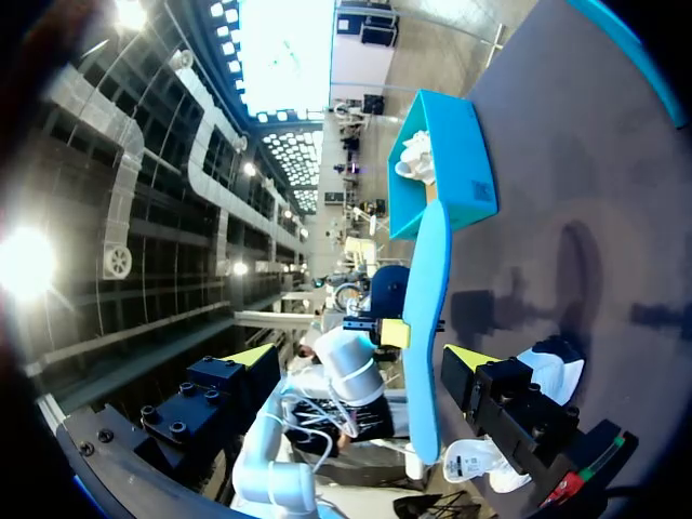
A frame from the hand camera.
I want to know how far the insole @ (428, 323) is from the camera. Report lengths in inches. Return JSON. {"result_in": 6}
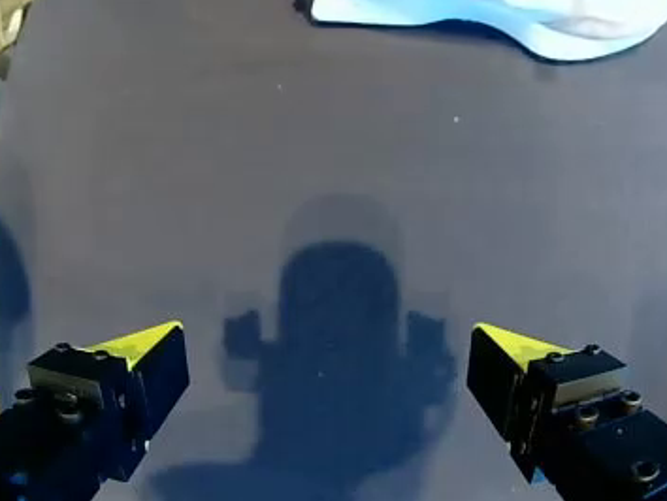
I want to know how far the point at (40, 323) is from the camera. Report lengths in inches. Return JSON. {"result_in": 9}
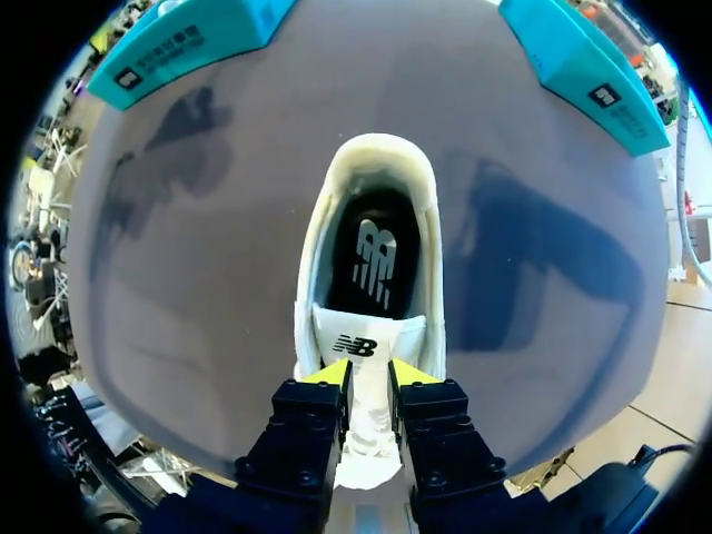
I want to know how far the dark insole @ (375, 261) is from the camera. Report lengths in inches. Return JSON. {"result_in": 6}
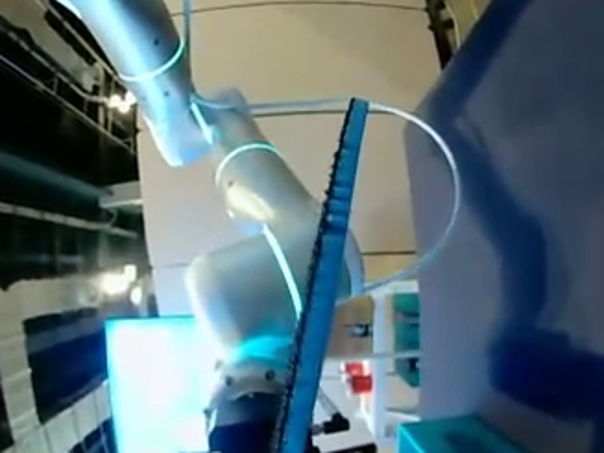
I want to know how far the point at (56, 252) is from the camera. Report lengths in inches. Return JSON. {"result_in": 191}
